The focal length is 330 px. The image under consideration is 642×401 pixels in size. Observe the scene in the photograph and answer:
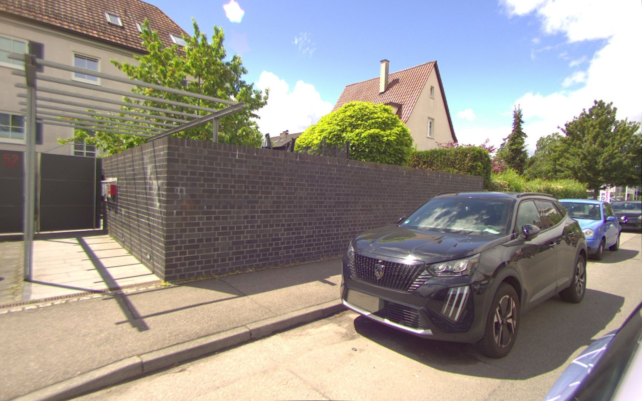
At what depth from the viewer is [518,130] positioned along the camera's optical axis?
2001cm

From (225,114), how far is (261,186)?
1.51 metres

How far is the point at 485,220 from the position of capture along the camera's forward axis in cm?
563

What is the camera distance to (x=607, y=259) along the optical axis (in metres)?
7.98

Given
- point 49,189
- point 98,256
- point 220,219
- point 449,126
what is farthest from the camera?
point 449,126

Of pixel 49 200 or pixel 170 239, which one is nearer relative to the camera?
pixel 170 239

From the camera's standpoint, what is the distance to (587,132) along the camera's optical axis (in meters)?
27.4

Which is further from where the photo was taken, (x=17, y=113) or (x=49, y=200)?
(x=17, y=113)

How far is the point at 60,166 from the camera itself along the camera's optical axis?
8305mm

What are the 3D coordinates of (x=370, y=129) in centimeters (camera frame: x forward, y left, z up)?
(919, -149, 180)

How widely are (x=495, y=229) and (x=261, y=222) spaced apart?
11.6 ft

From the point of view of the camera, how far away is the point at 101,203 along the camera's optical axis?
9039 millimetres

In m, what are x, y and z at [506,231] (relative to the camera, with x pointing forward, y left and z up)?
(3.55, -2.02, -0.36)

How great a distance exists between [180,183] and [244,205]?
3.53 feet

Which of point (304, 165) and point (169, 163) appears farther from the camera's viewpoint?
point (304, 165)

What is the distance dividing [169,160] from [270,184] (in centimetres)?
168

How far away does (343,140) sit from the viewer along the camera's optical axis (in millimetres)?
9421

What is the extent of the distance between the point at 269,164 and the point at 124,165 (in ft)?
11.2

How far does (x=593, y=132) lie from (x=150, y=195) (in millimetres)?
32151

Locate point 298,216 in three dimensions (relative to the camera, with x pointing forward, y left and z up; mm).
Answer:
(6165, 348, -351)

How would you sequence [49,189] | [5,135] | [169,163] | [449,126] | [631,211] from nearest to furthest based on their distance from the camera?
[169,163], [49,189], [5,135], [631,211], [449,126]

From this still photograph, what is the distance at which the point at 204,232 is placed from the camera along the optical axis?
5.00 metres

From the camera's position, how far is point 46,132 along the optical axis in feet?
45.6
